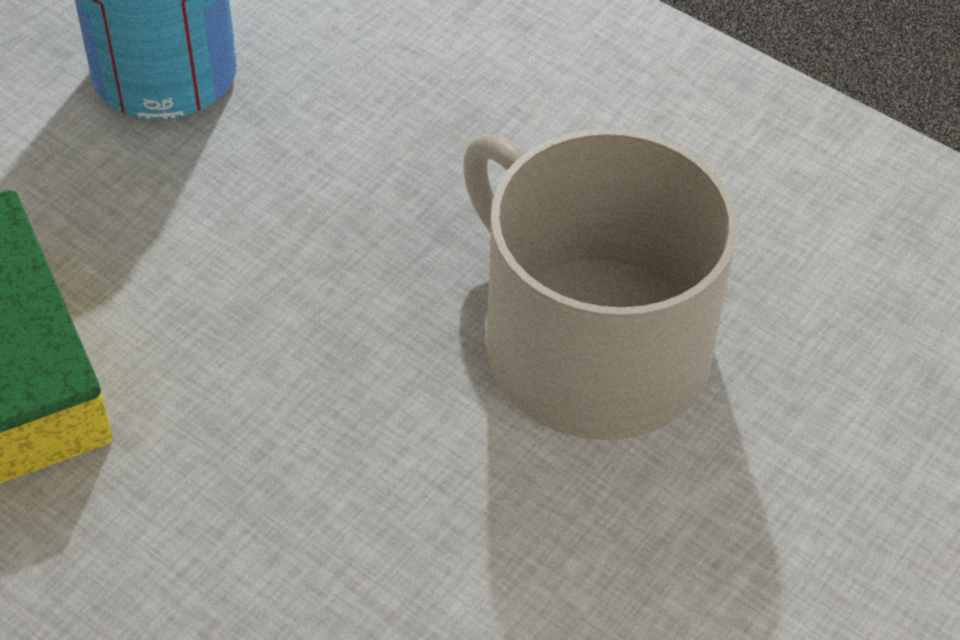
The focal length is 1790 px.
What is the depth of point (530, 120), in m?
0.80
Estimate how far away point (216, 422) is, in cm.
69.5
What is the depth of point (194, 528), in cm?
66.5
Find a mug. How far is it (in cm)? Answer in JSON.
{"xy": [607, 253], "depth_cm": 74.0}
